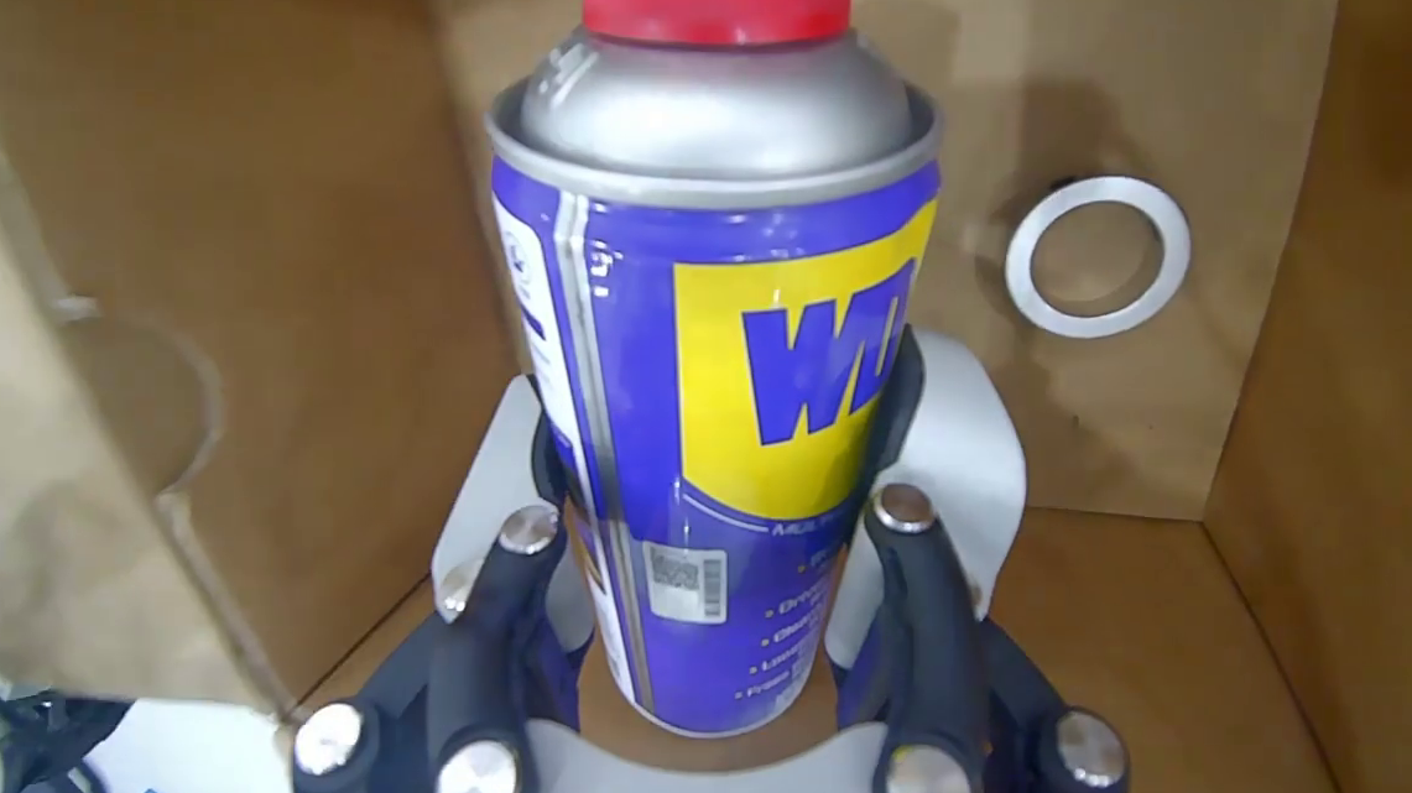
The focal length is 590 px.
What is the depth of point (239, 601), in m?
0.171
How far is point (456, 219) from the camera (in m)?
0.246
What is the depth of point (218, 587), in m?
0.166
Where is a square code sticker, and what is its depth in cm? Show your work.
Position in the image: (687, 580)
Edges: (647, 582), (727, 582)
Span in the image = 727 - 647 = 80 px
Physical span ~ 1.4 cm
Distance = focal length * physical span / span in the image = 590 * 1.4 / 80 = 10.3 cm
